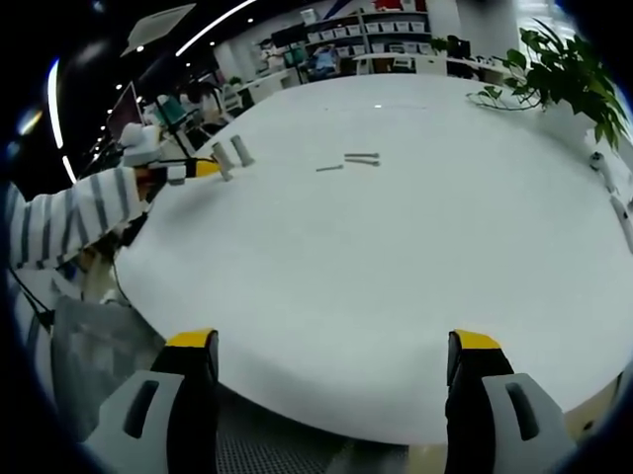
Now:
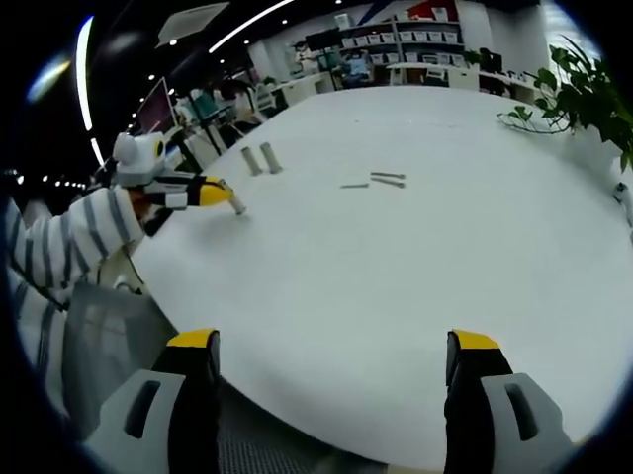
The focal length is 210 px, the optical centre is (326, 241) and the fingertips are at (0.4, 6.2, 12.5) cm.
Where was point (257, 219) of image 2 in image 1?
[236, 211]
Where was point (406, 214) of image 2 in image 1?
[385, 191]
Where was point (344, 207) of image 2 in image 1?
[321, 189]
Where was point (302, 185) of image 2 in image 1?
[276, 173]
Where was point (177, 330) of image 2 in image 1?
[164, 337]
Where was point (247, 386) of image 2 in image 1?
[244, 387]
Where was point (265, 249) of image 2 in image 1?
[246, 238]
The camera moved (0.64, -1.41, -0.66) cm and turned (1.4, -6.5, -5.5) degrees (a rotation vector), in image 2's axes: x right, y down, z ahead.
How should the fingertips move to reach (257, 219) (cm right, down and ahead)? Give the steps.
In image 1: (236, 211)
Lens distortion: small
With the camera's turn undone = (236, 211) rotated by (-1.4, 6.5, 5.5) degrees = (266, 210)
Shift in x = 266 − 257 = 9 px, too small to triangulate
Depth ≈ 30.6 cm
Right of the camera ≈ -10.5 cm
Down from the camera ≈ -3.3 cm
Offset = (right, down, depth) − fingertips = (-10.5, -3.3, 30.6) − (0.4, 6.2, 12.5) = (-10.9, -9.5, 18.1) cm
Between the fingers? no
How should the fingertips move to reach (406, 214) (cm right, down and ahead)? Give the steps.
In image 1: (385, 191)
Lens distortion: too large to triangulate
Depth ≈ 23.3 cm
Right of the camera ≈ 9.4 cm
Down from the camera ≈ -3.1 cm
Offset = (right, down, depth) − fingertips = (9.4, -3.1, 23.3) − (0.4, 6.2, 12.5) = (9.0, -9.3, 10.8) cm
Between the fingers? no
